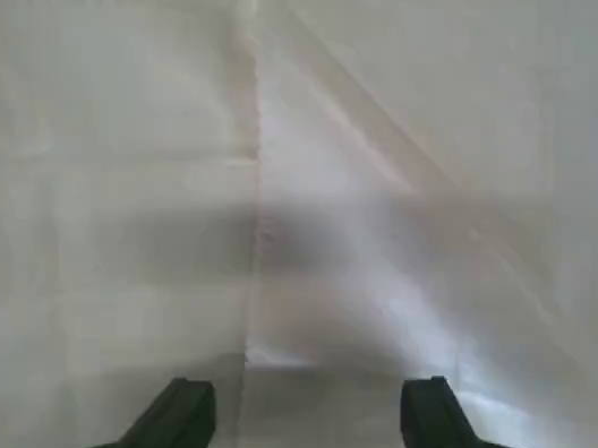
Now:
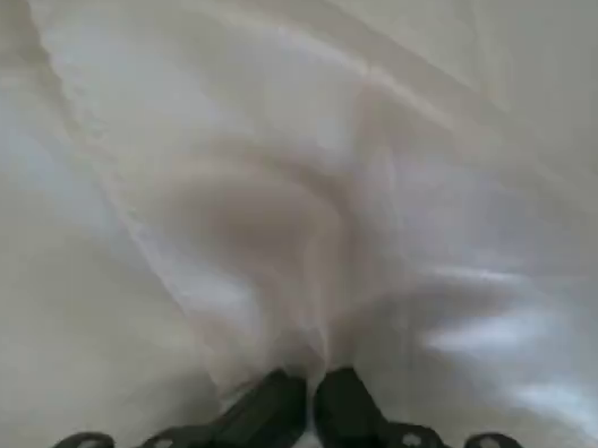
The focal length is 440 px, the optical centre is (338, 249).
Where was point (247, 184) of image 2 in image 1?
[346, 298]
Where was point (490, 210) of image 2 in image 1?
[518, 367]
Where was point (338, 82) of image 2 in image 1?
[439, 246]
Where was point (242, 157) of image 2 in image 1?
[349, 277]
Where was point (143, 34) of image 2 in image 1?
[306, 169]
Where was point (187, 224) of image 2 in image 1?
[291, 315]
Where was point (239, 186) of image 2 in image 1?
[340, 297]
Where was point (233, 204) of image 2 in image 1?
[331, 310]
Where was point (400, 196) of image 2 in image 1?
[457, 339]
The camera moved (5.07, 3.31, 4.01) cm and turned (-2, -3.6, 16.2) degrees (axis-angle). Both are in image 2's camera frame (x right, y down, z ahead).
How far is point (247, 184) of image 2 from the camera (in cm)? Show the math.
In image 1: (346, 298)
Lens distortion: small
Without the rotation = (346, 298) rotated by (2, 3.6, -16.2) degrees = (385, 275)
Disparity in x = 385 - 247 = 138 px
Pixels from centre = 385 - 338 = 47 px
Depth = (focal length × move right - pixels from centre × move ahead) / disparity = (440 × 5.07 - 47 × 4.01) / 138 = (2230.8 - 188.47) / 138 = 2042.33 / 138 = 14.8 cm
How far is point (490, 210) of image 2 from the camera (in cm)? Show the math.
In image 1: (518, 367)
Lens distortion: small
Without the rotation = (518, 367) rotated by (2, 3.6, -16.2) degrees = (574, 294)
Disparity in x = 574 - 490 = 84 px
Pixels from centre = 574 - 338 = 236 px
Depth = (focal length × move right - pixels from centre × move ahead) / disparity = (440 × 5.07 - 236 × 4.01) / 84 = (2230.8 - 946.36) / 84 = 1284.44 / 84 = 15.3 cm
